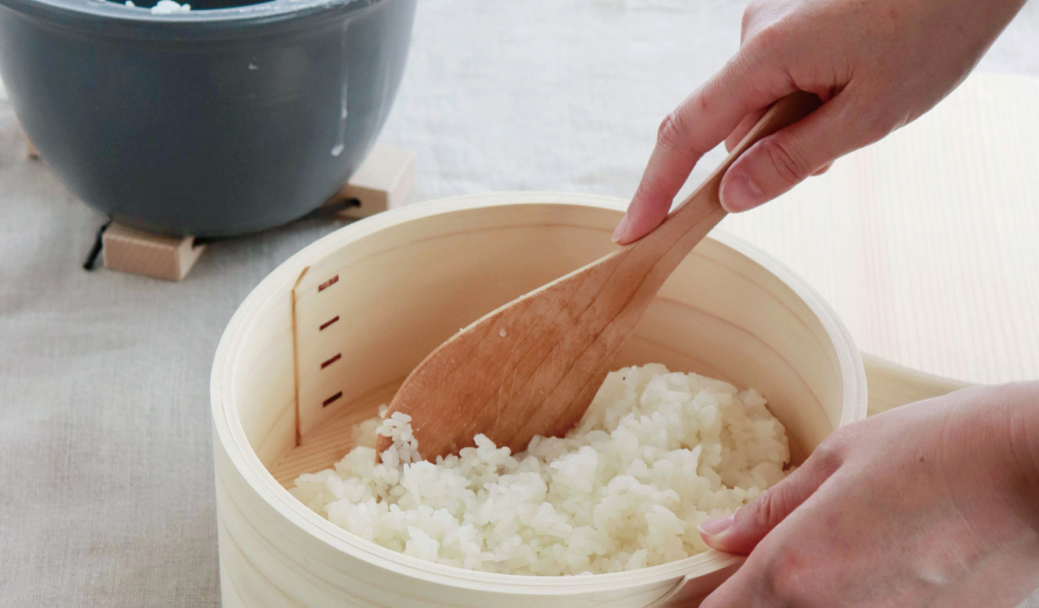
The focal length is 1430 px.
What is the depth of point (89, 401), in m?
0.58
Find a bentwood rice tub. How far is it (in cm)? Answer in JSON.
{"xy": [415, 313], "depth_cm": 52.5}
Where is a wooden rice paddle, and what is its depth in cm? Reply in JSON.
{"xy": [560, 333], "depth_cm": 47.5}
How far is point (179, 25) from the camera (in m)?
0.54
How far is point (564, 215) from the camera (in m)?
0.52
